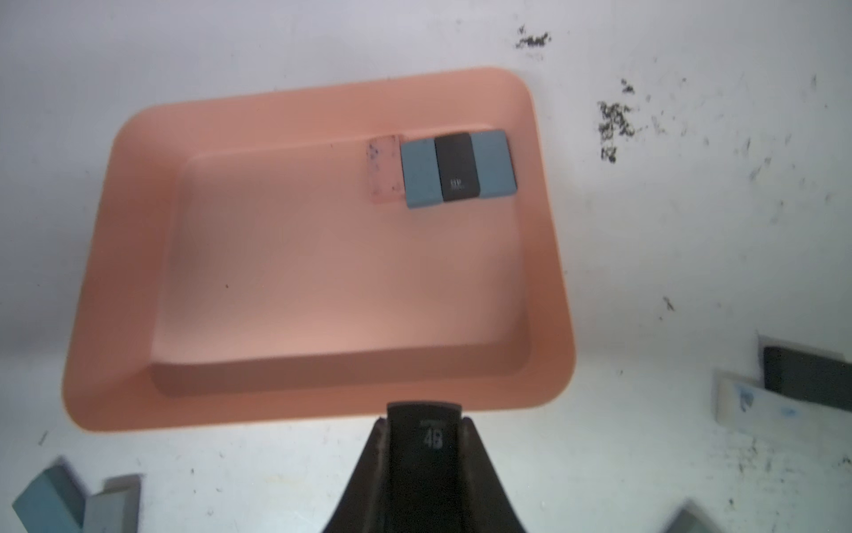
1. To get the salmon-pink storage box seen at x=273, y=296 out of the picture by the shortest sideways route, do I slide it left or right?
Left
2. If this photo were printed as a transparency, would the salmon-pink storage box seen at x=273, y=296 appear on the left or right when viewed face-up?
Left
